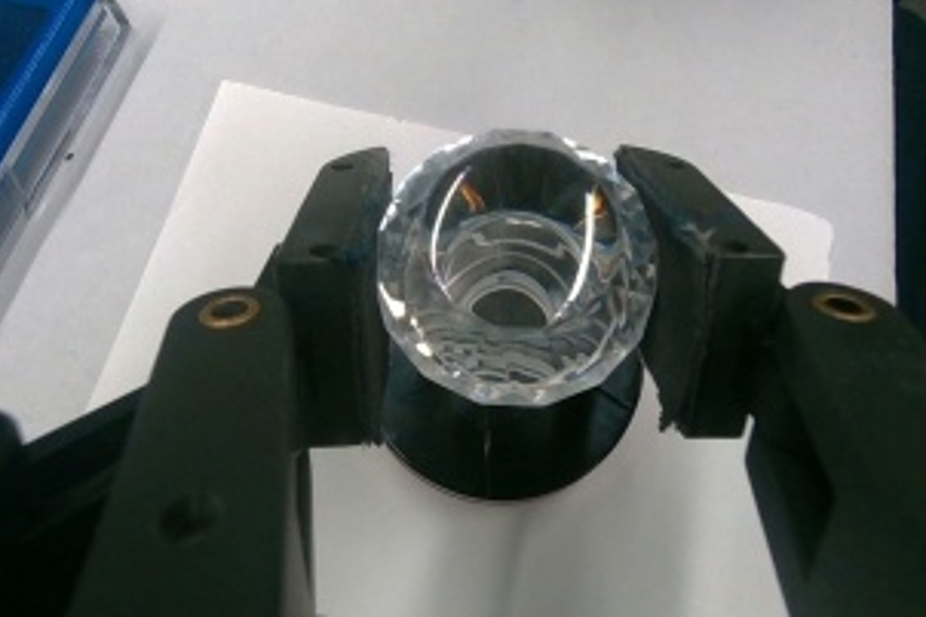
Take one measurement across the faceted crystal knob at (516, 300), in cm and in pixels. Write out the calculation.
Physical size ≈ 3.8 cm
Edges: (516, 133), (516, 403)
Apparent size = 403 - 133 = 270 px
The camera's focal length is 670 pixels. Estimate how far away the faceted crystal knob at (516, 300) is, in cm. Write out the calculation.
Distance from the camera = focal length · physical size / apparent size = 670 · 3.8 / 270 = 9.4 cm
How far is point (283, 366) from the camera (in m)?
0.069
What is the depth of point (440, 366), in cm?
8.9
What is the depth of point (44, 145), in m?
0.151
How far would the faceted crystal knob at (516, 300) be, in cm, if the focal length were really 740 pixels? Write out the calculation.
Distance from the camera = focal length · physical size / apparent size = 740 · 3.8 / 270 = 10.4 cm
